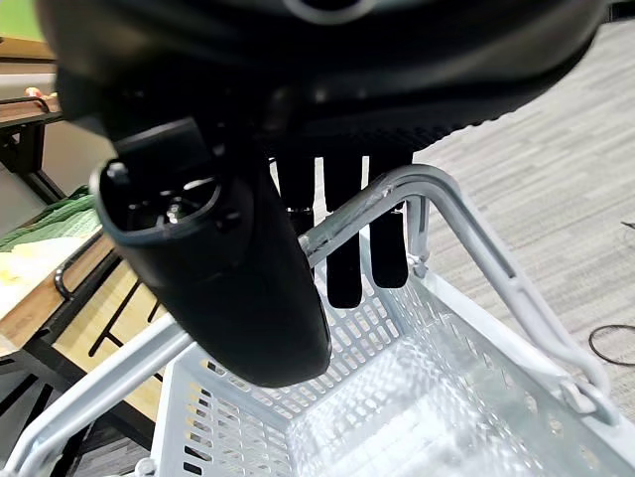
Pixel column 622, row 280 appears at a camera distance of 29.7 in.
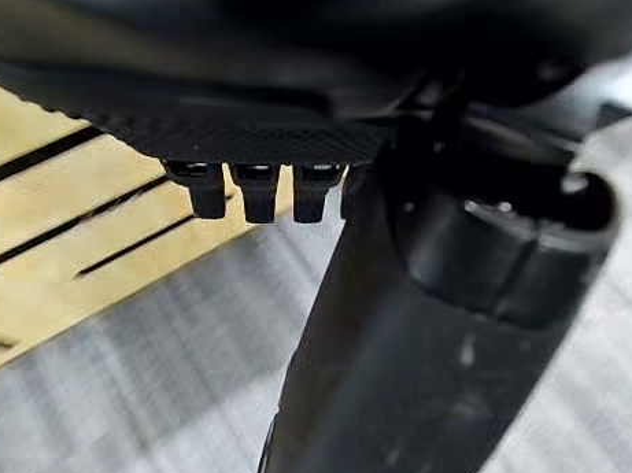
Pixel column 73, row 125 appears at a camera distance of 10.1 in.
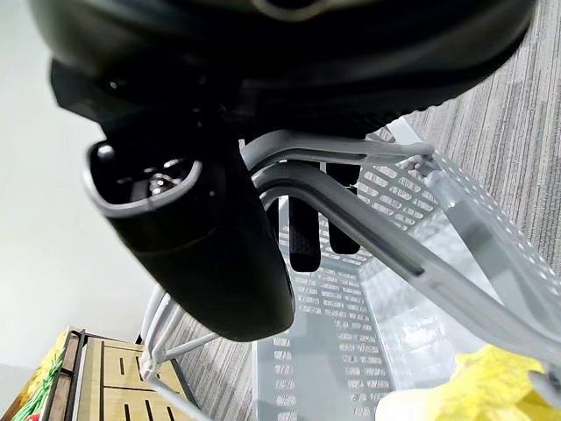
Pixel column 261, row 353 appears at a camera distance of 10.2 in.
